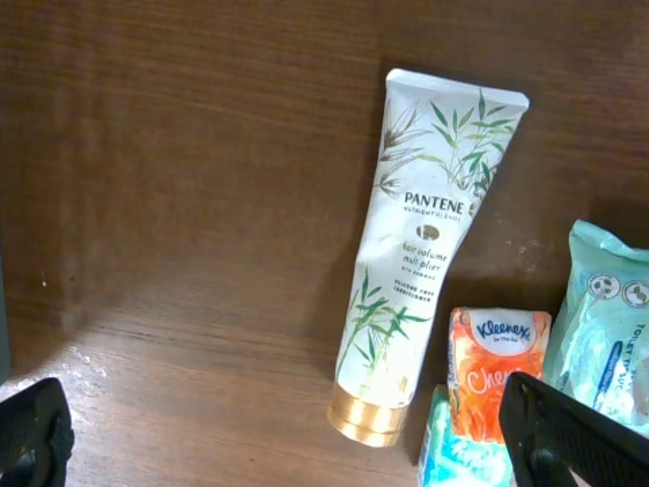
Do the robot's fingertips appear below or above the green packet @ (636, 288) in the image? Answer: below
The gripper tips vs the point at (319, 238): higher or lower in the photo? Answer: lower
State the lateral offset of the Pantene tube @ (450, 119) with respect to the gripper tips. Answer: right 88 mm
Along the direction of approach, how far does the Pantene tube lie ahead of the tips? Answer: roughly 169 mm
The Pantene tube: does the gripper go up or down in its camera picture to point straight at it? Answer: up
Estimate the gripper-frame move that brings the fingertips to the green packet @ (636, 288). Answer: right 179 mm, down 46 mm and forward 120 mm
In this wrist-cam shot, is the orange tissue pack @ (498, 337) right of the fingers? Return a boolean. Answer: true
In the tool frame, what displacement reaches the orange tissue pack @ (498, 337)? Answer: right 121 mm, down 85 mm and forward 131 mm
